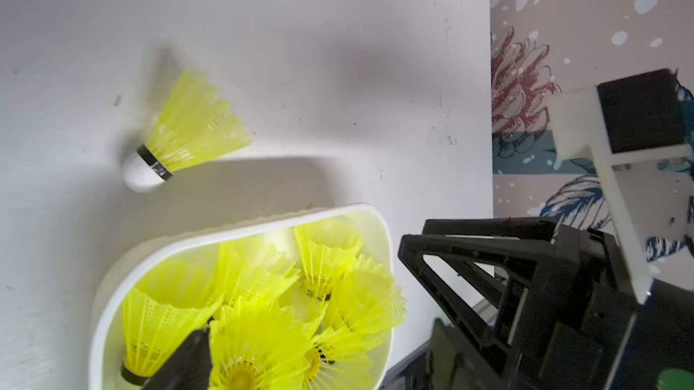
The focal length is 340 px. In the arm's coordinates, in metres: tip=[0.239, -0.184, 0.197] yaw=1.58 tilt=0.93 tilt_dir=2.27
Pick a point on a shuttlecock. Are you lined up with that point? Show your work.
Shuttlecock: pixel (197, 130)
Where the gripper would land if it went straight down: (165, 265)
Error right in the image ≈ 0.029 m
Error up in the image ≈ 0.071 m
Image right, in the arm's axes = (cos(yaw), sin(yaw)) = (cos(1.58), sin(1.58)) = (-0.009, 1.000)
Image up, in the arm's axes = (-sin(yaw), cos(yaw)) = (-1.000, -0.009)
Move = error right × image right + error up × image up = 0.029 × (-0.009, 1.000) + 0.071 × (-1.000, -0.009) = (-0.071, 0.028) m
Goal = tip + move = (0.239, -0.184) + (-0.071, 0.028) = (0.168, -0.156) m
Distance to move = √((-0.071)² + 0.028²) = 0.076 m
Lined up (within 0.02 m)? 0.076 ≥ 0.02, so no
